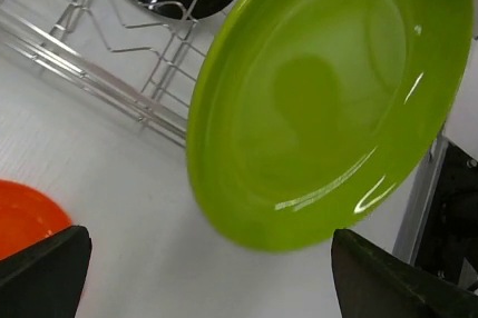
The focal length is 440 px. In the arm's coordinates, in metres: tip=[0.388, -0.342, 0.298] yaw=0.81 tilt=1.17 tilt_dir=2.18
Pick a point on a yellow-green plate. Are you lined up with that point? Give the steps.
Yellow-green plate: at (334, 67)
Spot straight below the gripper: (93, 273)
Error right in the image ≈ 0.066 m
Error up in the image ≈ 0.083 m
Image right, in the arm's axes = (cos(yaw), sin(yaw)) = (cos(0.81), sin(0.81)) = (0.689, 0.724)
Image up, in the arm's axes = (-sin(yaw), cos(yaw)) = (-0.724, 0.689)
Move = error right × image right + error up × image up = 0.066 × (0.689, 0.724) + 0.083 × (-0.724, 0.689) = (-0.015, 0.105) m
New position = tip + move = (0.388, -0.342) + (-0.015, 0.105) = (0.373, -0.237) m
Distance to move = √((-0.015)² + 0.105²) = 0.106 m
Lined up (within 0.02 m)? 0.106 ≥ 0.02, so no
